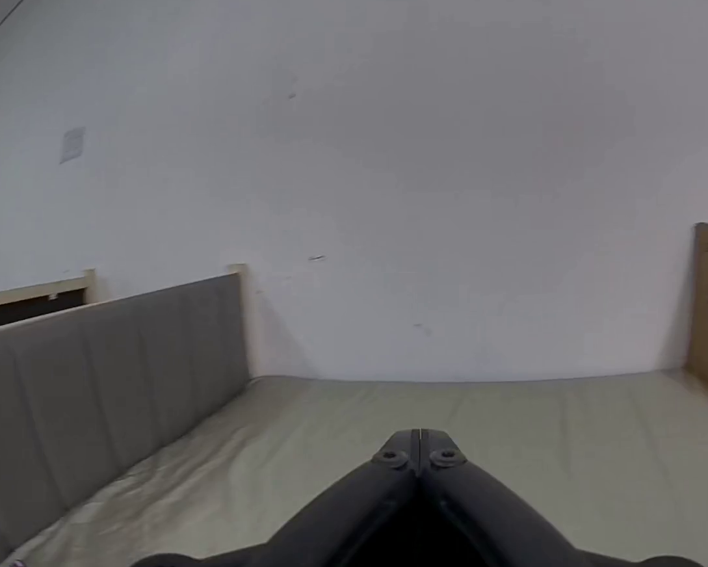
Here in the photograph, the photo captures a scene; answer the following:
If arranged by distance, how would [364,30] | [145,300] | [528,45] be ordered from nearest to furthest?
[145,300] → [528,45] → [364,30]

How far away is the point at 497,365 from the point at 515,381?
0.078 m

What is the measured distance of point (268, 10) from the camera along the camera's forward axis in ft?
3.627

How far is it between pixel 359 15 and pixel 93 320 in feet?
3.806

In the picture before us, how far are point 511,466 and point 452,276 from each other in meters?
0.590

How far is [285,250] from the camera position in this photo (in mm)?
1201

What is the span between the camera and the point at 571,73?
87.0 centimetres

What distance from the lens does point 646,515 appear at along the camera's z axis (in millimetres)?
389

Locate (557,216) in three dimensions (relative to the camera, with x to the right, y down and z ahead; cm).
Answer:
(59.3, -19.8, 95.8)

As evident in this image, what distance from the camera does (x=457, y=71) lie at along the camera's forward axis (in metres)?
0.971

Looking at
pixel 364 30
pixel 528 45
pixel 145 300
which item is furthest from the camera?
pixel 364 30

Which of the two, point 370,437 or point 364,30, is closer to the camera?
point 370,437

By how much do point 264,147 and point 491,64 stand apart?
779 millimetres

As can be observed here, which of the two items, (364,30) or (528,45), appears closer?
(528,45)

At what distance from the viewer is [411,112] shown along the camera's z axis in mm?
1030

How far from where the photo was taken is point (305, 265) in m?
1.189

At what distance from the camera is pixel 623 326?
943 millimetres

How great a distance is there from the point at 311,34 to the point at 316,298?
0.900 m

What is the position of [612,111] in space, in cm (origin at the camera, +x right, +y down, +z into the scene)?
(76.8, -53.4, 85.1)

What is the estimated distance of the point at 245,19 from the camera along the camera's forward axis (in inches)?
44.64

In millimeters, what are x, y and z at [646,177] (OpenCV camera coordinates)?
(884, -328, 853)

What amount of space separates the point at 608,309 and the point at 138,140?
1870 mm
